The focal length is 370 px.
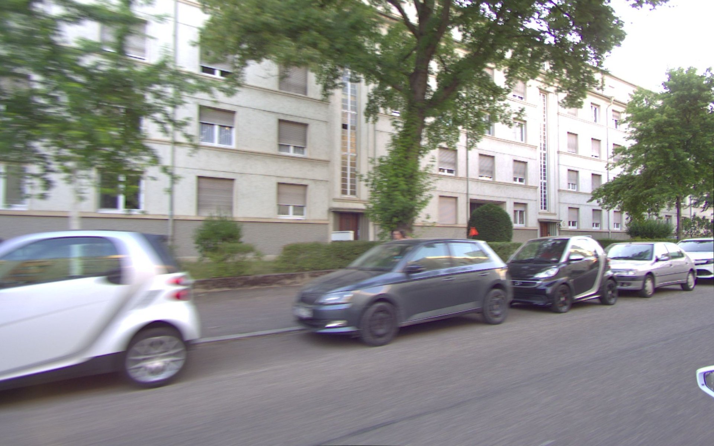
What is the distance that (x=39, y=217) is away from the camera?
13228 millimetres

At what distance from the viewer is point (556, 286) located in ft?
24.3

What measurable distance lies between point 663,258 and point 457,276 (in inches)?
321

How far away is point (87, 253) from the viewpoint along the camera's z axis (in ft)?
11.7

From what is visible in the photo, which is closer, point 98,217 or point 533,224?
point 98,217

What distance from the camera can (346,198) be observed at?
19.8 m

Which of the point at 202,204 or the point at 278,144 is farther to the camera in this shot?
the point at 278,144

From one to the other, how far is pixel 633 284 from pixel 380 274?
7966 mm

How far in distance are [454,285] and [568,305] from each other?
3.64m

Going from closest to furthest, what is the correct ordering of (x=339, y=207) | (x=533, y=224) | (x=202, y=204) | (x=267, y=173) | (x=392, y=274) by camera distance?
(x=392, y=274), (x=202, y=204), (x=267, y=173), (x=339, y=207), (x=533, y=224)

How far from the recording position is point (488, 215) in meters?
16.9

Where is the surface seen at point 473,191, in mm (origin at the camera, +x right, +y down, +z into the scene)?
(7666, -2190, 24590)

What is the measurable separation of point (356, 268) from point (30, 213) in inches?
551

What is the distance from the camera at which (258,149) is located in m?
17.3

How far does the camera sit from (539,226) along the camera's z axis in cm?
2917

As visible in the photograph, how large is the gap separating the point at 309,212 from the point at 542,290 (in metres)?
13.0

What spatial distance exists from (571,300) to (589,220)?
27761 mm

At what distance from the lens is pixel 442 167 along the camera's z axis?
23542 mm

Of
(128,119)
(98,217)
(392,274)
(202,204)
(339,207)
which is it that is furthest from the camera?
(339,207)

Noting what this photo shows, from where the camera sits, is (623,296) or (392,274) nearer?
(392,274)

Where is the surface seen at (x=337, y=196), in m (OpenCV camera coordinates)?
(-1.18, -1.48, 19.48)

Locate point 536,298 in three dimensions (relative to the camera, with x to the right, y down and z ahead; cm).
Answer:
(359, 143, 746)

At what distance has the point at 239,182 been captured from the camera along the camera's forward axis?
16870mm
